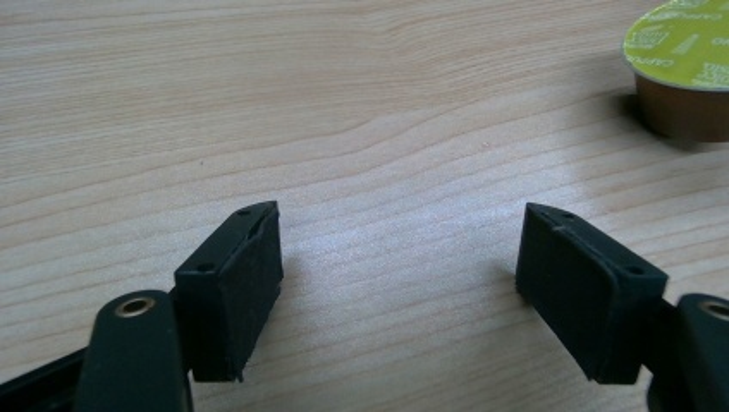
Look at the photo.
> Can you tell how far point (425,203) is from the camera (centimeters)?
12.0cm
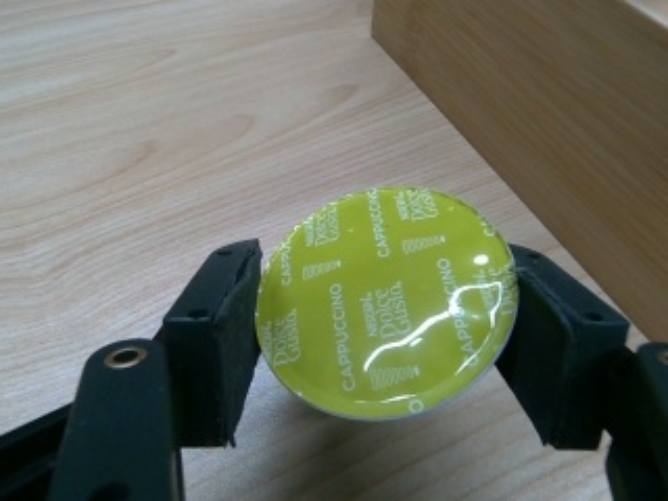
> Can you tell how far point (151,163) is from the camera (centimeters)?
17.9cm
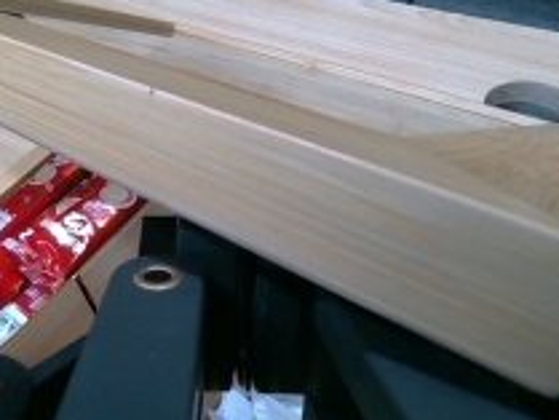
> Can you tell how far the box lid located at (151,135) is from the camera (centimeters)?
7.0cm
